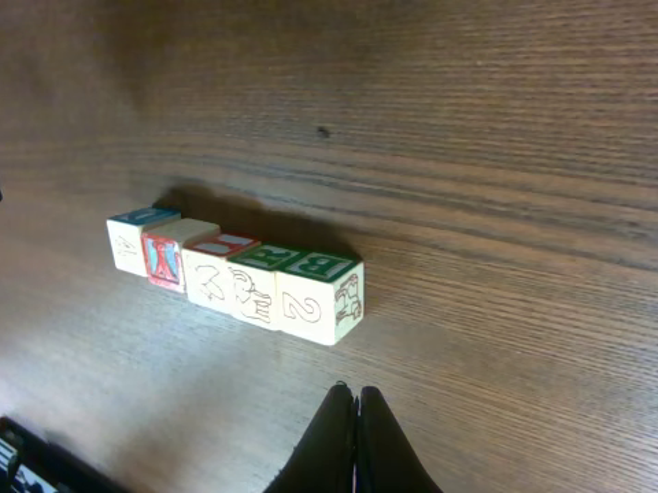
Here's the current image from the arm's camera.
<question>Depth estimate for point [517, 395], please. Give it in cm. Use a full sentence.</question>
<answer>Along the camera's viewing axis, point [517, 395] is 18.5 cm out.</answer>
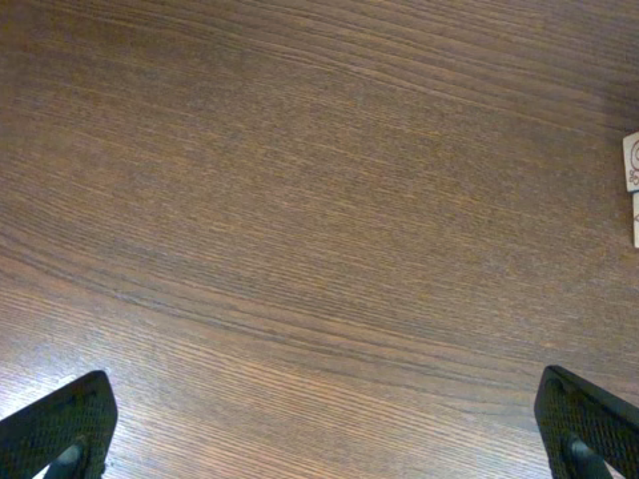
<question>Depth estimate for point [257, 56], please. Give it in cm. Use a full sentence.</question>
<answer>Along the camera's viewing axis, point [257, 56] is 25.8 cm out.</answer>
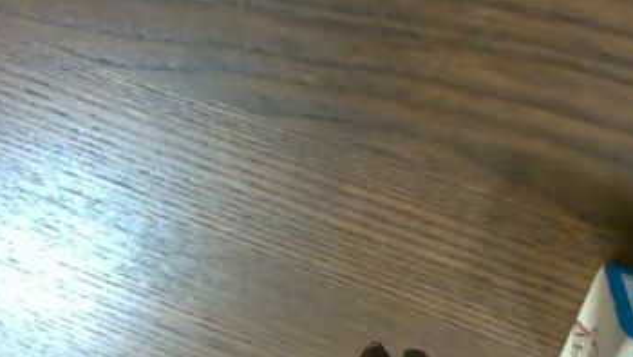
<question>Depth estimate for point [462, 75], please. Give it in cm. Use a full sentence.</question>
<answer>Along the camera's viewing axis, point [462, 75] is 11.4 cm out.</answer>
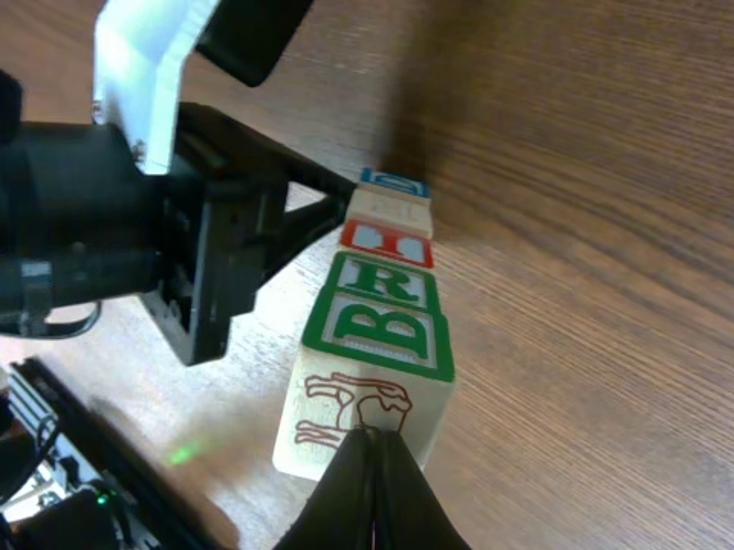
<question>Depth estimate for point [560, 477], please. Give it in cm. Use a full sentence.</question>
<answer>Along the camera's viewing axis, point [560, 477] is 21.7 cm out.</answer>
